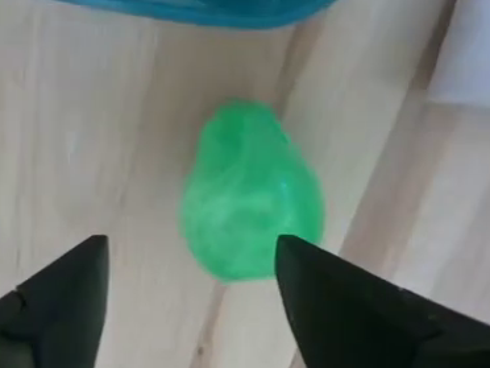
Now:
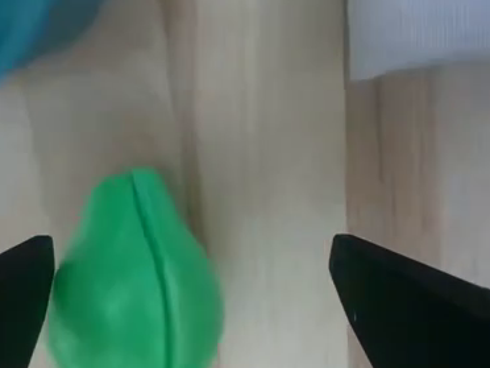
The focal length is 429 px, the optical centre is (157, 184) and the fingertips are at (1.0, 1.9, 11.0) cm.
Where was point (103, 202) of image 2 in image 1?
[222, 128]
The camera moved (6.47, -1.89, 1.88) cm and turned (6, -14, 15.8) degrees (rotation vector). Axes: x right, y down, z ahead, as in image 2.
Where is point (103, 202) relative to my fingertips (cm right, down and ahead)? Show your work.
Same point in image 1: (222, 128)
Lens distortion: small
Without the rotation = (222, 128) rotated by (-6, 14, -15.8) degrees = (320, 139)
Parallax in x = 320 − 103 = 217 px
Pixels from centre = 320 − 157 = 163 px
Depth = (focal length × move right − pixels from centre × move ahead) ÷ parallax = (429 × 6.47 − 163 × 1.88) ÷ 217 = (2775.63 − 306.44) ÷ 217 = 2469.19 ÷ 217 = 11.4 cm
Right of the camera = (x − centre x) × depth ÷ focal length = (103 − 157) × 11.4 ÷ 429 = -1.4 cm
Down from the camera = (y − centre y) × depth ÷ focal length = (202 − 184) × 11.4 ÷ 429 = 0.5 cm
Offset = (right, down, depth) − fingertips = (-1.4, 0.5, 11.4) − (1.0, 1.9, 11.0) = (-2.4, -1.4, 0.4) cm
Between the fingers? maybe
